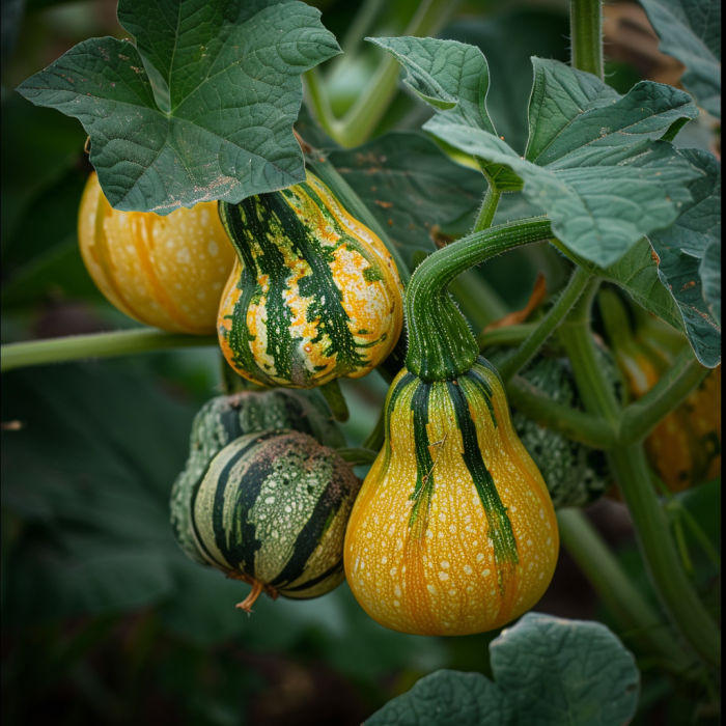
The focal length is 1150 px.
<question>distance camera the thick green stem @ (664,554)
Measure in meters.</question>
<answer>0.606 meters</answer>
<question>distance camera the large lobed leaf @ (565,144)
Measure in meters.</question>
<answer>0.483 meters</answer>
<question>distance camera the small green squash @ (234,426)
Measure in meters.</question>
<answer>0.576 meters</answer>
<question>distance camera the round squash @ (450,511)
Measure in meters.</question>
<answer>0.475 meters</answer>
